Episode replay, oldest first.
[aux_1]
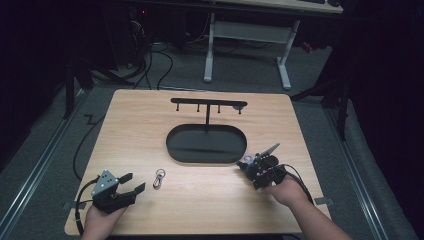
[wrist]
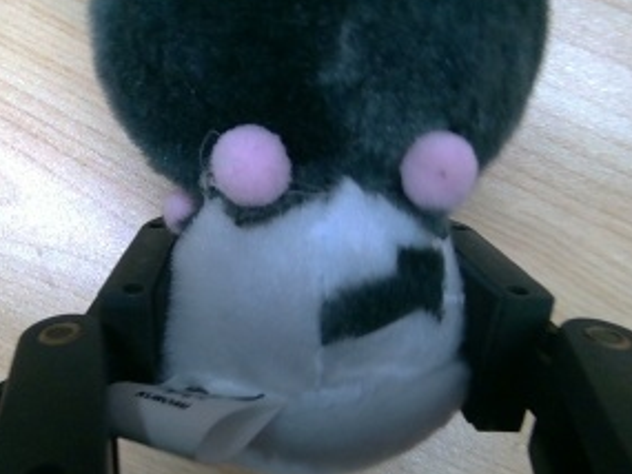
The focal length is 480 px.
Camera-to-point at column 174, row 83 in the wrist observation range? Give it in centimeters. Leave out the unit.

6.4

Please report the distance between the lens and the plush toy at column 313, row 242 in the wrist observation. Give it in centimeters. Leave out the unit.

6.6

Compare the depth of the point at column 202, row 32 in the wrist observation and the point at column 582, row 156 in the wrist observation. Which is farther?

point at column 582, row 156 in the wrist observation

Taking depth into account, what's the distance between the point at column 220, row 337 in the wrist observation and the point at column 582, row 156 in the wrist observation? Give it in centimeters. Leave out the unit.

9.0

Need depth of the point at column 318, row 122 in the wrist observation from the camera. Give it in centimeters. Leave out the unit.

6.4

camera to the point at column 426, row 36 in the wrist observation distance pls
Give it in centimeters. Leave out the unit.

6.4

